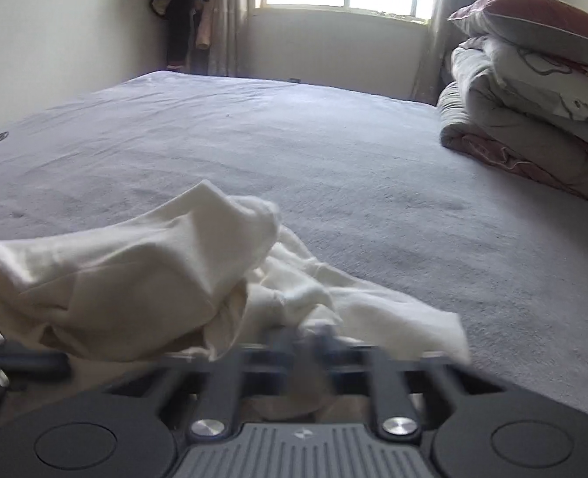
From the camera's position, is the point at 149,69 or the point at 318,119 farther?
the point at 149,69

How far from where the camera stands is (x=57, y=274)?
141 millimetres

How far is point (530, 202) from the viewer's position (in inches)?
18.21

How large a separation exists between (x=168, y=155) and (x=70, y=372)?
429mm

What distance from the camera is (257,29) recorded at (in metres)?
2.170

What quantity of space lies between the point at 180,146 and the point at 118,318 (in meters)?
0.462

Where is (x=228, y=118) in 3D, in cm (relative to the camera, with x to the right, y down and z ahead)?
(-15.6, -28.7, 73.0)

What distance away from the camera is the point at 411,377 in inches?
3.04

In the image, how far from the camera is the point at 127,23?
1735mm

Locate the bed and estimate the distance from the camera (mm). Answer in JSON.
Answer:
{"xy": [309, 144], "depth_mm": 585}

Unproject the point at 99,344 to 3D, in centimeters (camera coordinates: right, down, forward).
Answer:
(-10.8, 5.6, 15.0)

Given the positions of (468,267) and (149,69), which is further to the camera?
(149,69)

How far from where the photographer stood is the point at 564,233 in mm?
380

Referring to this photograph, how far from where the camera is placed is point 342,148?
0.578 metres

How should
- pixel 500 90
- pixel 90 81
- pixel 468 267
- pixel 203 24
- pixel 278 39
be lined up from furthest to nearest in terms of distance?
pixel 278 39 > pixel 203 24 > pixel 90 81 > pixel 500 90 > pixel 468 267

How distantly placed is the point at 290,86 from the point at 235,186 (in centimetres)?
101.6

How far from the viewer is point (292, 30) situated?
6.950ft

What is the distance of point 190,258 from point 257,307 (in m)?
0.047
